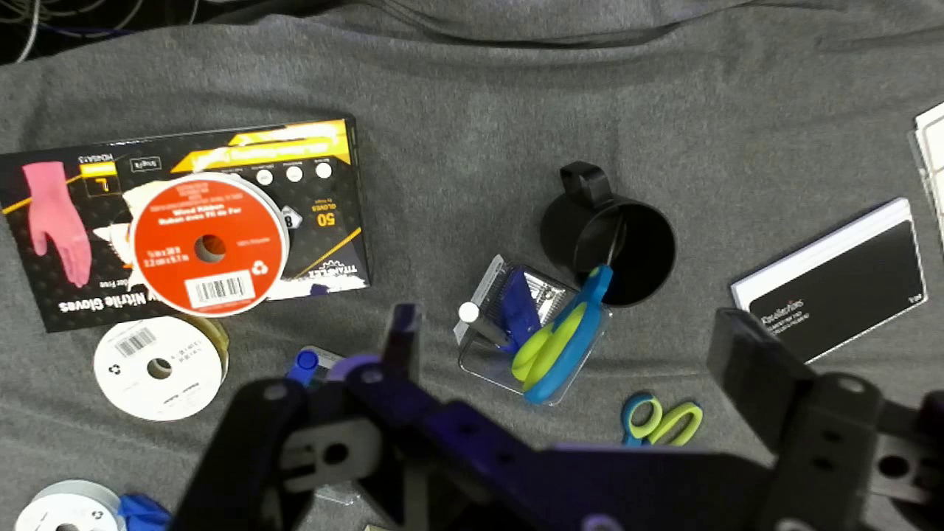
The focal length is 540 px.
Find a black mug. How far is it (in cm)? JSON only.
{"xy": [621, 226], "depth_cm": 47.0}
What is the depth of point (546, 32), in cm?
44.8
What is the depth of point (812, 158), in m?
0.518
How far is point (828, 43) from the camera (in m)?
0.486
